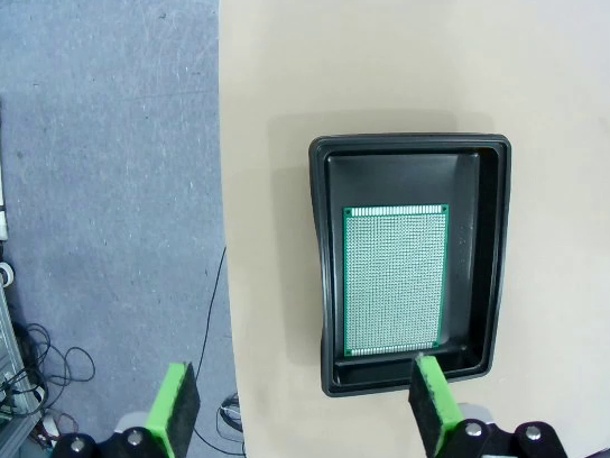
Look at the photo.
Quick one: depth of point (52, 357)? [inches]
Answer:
49.5 inches
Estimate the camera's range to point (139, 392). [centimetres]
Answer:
131.8 centimetres
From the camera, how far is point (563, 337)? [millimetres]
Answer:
337 millimetres
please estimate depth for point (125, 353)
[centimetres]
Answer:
127.9 centimetres
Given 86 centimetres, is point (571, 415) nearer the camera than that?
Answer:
Yep
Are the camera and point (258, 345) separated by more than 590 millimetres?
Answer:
Nope
